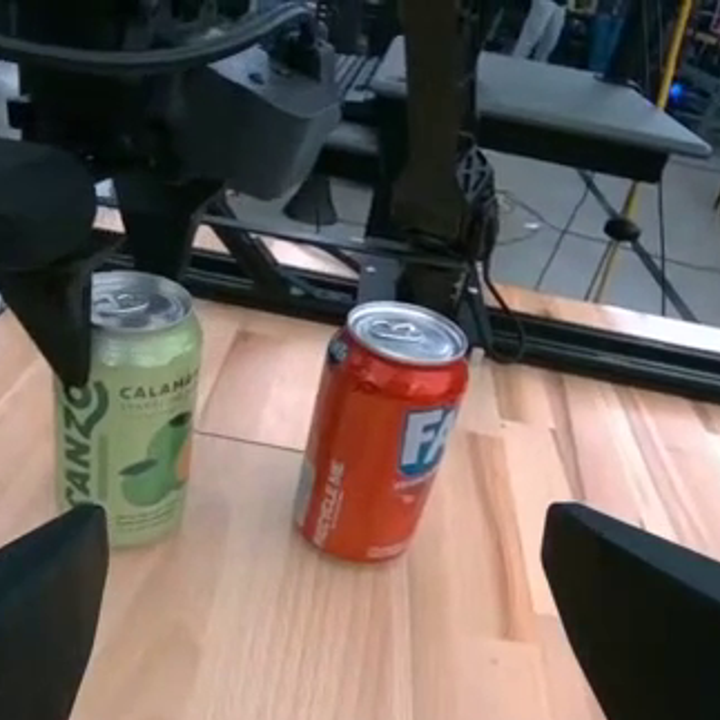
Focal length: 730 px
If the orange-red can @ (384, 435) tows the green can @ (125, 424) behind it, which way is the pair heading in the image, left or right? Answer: right
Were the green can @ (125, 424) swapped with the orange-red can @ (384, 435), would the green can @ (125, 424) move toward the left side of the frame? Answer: no
